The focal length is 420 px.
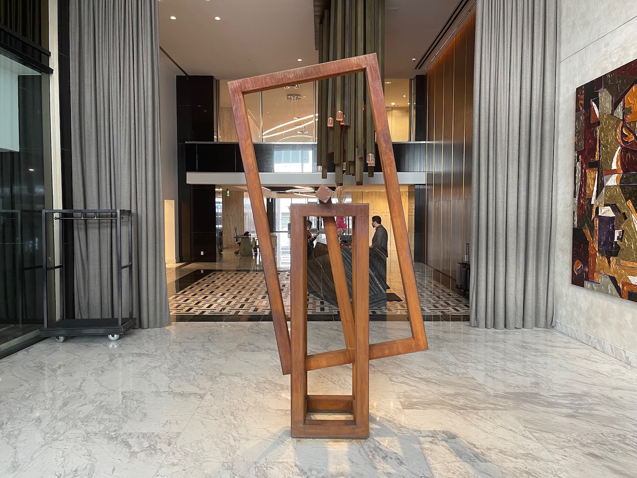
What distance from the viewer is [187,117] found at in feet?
33.1

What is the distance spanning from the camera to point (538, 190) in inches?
168

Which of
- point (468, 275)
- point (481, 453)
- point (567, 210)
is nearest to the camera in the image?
point (481, 453)

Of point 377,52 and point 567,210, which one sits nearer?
point 567,210

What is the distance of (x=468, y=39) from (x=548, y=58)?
8.97ft

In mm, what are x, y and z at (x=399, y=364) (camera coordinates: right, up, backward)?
(639, -993, -3328)

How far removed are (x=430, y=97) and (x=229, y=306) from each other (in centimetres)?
656

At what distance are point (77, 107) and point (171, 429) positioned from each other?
347 centimetres

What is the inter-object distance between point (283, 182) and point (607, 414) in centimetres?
809

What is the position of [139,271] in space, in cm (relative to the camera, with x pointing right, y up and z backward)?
(-187, -34, -439)

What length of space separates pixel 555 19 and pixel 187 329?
16.0 ft

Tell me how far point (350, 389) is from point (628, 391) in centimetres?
185

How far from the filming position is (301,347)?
2.21 metres

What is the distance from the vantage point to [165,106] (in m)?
9.30

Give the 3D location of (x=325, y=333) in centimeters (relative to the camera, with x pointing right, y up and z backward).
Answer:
(7, -95, -423)

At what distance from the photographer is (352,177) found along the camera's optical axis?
31.2 ft

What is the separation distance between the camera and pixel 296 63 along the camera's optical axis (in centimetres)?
865

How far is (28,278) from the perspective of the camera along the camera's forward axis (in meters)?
3.95

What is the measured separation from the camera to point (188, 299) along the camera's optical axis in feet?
19.8

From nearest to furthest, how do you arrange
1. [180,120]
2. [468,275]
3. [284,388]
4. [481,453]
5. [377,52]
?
[481,453]
[284,388]
[377,52]
[468,275]
[180,120]

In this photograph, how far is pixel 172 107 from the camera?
9844mm

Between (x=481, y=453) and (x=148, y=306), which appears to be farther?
(x=148, y=306)

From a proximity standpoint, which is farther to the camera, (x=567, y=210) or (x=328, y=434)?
(x=567, y=210)
